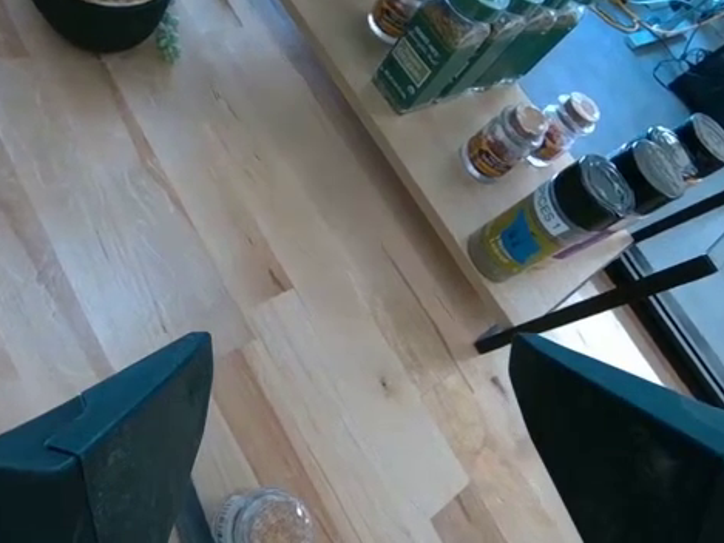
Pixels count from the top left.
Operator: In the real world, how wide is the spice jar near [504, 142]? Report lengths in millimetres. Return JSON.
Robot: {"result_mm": 40}
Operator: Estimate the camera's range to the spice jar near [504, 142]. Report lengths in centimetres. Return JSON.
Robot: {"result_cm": 38.1}
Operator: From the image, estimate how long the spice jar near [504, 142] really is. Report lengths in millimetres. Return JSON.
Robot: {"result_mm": 67}
